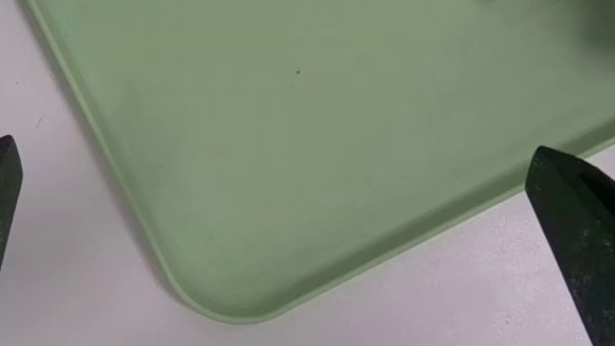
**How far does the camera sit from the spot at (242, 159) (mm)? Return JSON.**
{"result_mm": 291}

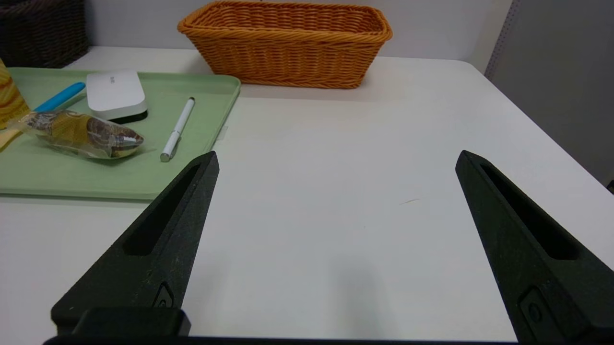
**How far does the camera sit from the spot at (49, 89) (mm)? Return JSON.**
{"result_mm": 438}

